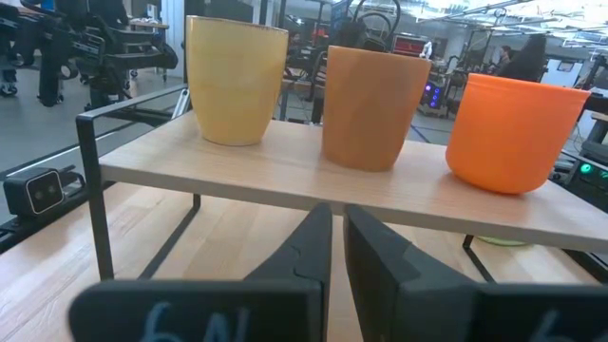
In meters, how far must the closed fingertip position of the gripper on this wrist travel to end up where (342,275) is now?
0.273

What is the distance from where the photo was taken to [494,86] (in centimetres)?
24.2

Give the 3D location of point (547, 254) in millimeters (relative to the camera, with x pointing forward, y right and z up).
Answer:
(466, 374, -125)

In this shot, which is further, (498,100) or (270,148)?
(270,148)

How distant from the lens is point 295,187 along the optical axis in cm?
22.2

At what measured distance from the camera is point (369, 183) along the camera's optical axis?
24.9 cm

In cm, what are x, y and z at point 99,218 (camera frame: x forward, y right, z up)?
(20.1, -13.3, -3.1)

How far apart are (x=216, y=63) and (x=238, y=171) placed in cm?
9.1

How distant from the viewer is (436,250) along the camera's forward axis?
43.6 centimetres

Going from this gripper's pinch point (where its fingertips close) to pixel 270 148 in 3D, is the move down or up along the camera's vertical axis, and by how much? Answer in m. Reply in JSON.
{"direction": "up", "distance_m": 0.040}

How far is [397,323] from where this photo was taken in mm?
62

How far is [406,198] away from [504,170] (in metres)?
0.094

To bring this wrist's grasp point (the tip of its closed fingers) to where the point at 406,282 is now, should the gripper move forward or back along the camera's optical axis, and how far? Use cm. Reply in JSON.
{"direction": "back", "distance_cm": 5.0}

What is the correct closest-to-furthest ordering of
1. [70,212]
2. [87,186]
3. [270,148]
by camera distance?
[87,186] < [270,148] < [70,212]

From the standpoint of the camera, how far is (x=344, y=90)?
0.843 feet

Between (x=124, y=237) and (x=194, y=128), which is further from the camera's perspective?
(x=124, y=237)

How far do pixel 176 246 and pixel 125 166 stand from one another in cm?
18.1

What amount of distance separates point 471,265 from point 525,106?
26.1 cm

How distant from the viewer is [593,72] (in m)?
3.526

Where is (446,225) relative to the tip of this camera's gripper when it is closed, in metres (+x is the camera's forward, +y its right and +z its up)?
(0.109, 0.092, -0.020)

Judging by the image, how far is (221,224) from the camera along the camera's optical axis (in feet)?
1.390

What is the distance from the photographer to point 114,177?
0.203m

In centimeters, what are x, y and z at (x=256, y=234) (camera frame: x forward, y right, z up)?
(41.4, -6.0, -8.3)

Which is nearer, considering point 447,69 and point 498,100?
point 498,100

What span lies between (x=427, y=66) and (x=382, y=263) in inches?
8.59

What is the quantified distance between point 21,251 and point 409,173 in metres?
0.405

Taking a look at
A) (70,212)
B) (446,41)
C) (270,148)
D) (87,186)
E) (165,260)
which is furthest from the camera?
(446,41)
